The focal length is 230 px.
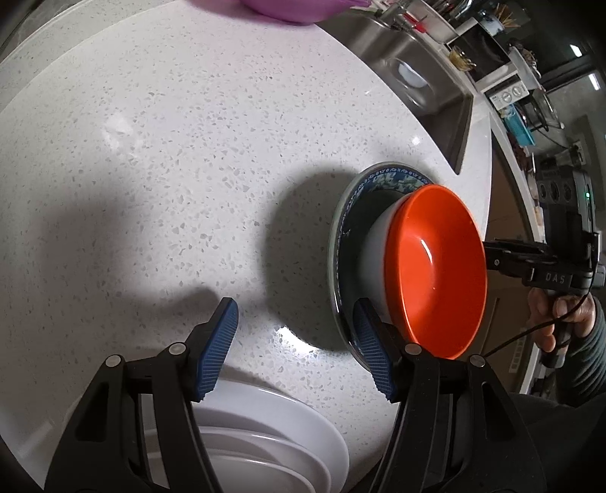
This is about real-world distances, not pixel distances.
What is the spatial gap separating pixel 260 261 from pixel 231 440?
11.7 centimetres

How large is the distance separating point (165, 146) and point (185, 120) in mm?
26

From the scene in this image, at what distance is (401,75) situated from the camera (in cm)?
63.3

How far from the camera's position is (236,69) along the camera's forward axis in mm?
158

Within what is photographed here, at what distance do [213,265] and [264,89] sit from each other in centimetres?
14.8

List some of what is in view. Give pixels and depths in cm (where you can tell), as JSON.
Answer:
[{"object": "speckled white counter", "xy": [151, 151], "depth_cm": 12.5}, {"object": "pale bowl", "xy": [375, 261]}]

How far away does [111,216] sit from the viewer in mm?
110

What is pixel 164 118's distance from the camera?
13.1 centimetres

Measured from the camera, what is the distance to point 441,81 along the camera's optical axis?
587 millimetres

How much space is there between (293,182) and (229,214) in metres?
0.051

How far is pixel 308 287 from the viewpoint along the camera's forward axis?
0.505ft

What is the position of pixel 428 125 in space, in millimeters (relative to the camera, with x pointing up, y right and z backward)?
(393, 434, -606)

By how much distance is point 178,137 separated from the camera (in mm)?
134

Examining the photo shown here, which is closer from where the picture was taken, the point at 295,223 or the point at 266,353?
the point at 266,353

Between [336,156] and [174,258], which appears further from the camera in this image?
[336,156]

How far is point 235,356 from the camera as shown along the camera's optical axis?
0.420 feet

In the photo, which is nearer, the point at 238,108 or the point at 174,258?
the point at 174,258

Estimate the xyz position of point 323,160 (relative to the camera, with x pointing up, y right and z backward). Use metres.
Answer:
(0.066, 0.021, -0.174)
